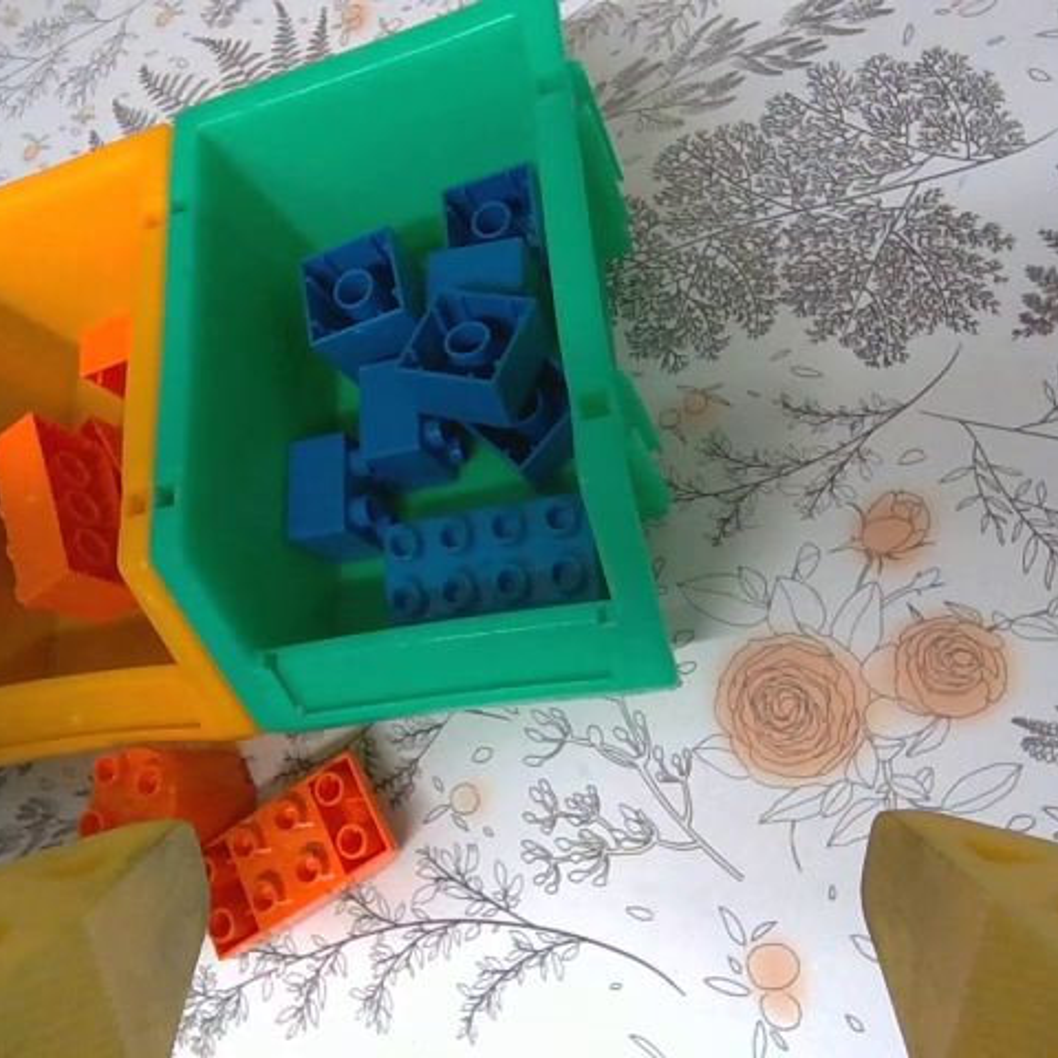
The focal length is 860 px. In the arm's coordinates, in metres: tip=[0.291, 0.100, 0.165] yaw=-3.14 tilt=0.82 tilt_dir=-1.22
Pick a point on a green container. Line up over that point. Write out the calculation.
Green container: pixel (329, 153)
Where the gripper would land: (727, 826)
Gap right in the picture: about -0.093 m
Gap up in the picture: about 0.197 m
Picture right, in the arm's axes = (cos(yaw), sin(yaw)) = (cos(-3.14), sin(-3.14)) = (-1.000, -0.002)
Picture up, in the arm's axes = (-sin(yaw), cos(yaw)) = (0.002, -1.000)
Move = gap right * picture right + gap up * picture up = -0.093 * (-1.000, -0.002) + 0.197 * (0.002, -1.000) = (0.093, -0.197) m
New position = tip + move = (0.291, 0.100) + (0.093, -0.197) = (0.384, -0.097) m
Length of the move = sqrt(0.093^2 + (-0.197)^2) = 0.218 m
Lined up before the move (within 0.02 m)? 0.218 >= 0.02, so no
